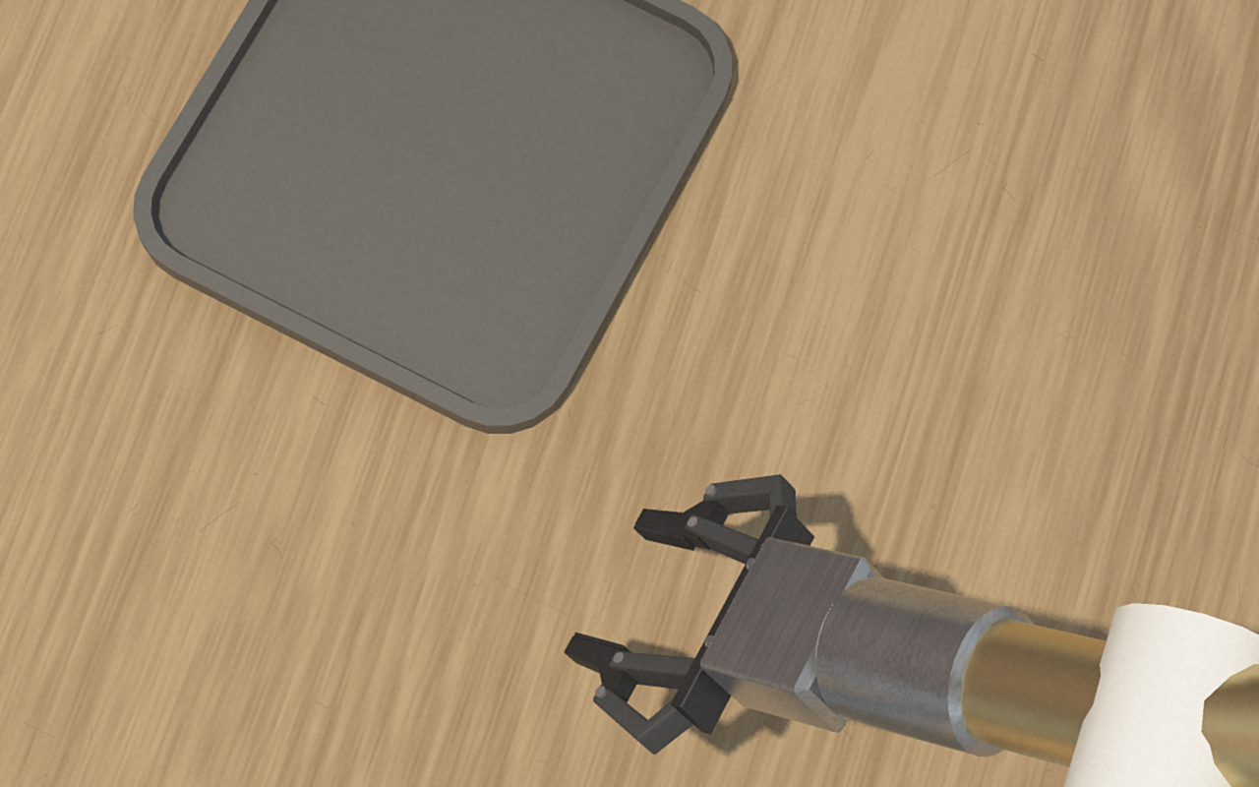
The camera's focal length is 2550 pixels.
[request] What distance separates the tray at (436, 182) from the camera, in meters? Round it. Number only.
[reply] 1.14
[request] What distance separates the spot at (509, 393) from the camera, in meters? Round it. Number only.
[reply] 1.12
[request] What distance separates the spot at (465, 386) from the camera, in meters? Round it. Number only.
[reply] 1.12
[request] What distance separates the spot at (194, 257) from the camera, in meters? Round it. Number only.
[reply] 1.13
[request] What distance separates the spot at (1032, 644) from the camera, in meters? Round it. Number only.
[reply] 0.85
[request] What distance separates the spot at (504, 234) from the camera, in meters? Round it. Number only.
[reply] 1.14
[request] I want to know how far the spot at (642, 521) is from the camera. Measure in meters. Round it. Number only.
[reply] 1.02
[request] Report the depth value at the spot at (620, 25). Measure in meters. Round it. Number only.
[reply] 1.17
